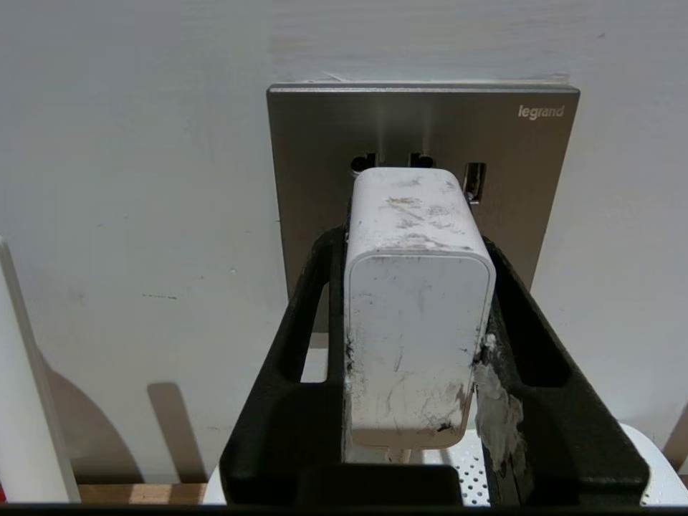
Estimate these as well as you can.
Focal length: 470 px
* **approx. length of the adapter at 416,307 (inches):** 2.8
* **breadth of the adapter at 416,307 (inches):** 1.2
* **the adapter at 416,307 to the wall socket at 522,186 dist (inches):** 3.0
